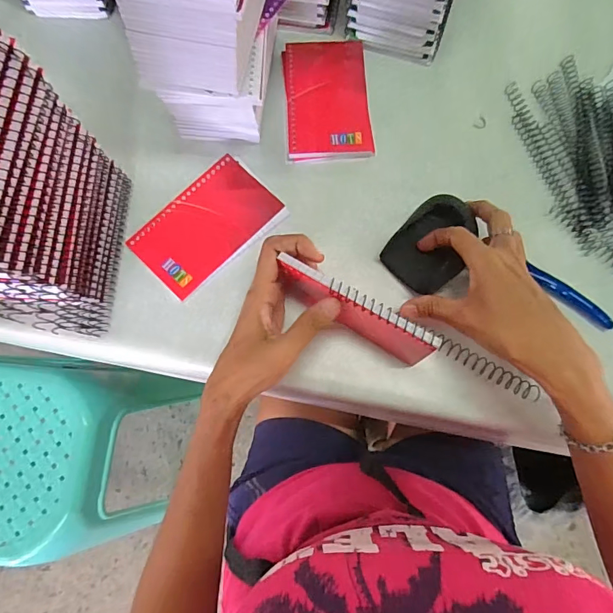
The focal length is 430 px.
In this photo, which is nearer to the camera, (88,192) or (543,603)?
(543,603)

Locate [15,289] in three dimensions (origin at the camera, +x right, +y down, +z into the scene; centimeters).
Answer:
(-18.7, -1.1, 27.4)

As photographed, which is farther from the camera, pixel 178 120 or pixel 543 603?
pixel 178 120

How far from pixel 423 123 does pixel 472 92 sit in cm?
6.2

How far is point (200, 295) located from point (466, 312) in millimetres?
227

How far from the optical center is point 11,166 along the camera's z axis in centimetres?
25.5

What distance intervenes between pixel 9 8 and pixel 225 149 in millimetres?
275

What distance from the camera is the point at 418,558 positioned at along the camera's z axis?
25.3 cm

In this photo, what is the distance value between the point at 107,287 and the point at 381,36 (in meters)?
0.36

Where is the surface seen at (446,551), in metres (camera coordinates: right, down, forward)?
(0.084, 0.148, 0.258)

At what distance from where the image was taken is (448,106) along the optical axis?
1.419 feet

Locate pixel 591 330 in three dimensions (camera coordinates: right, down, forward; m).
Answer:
(0.254, 0.022, 0.380)

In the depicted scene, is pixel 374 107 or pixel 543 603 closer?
pixel 543 603

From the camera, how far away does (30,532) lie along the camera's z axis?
569mm

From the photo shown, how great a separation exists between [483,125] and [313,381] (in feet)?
1.00

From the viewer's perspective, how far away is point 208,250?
15.54 inches

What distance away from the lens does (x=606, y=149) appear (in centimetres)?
40.4

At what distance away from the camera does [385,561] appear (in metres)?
0.25

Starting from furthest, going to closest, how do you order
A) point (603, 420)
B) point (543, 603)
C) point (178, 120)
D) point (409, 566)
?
point (178, 120) → point (603, 420) → point (409, 566) → point (543, 603)

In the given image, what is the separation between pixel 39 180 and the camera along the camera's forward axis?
0.935ft

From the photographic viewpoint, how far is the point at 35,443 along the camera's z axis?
0.59m

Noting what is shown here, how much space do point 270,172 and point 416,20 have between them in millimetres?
202

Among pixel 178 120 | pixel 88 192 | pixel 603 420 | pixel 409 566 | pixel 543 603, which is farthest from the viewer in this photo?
pixel 178 120
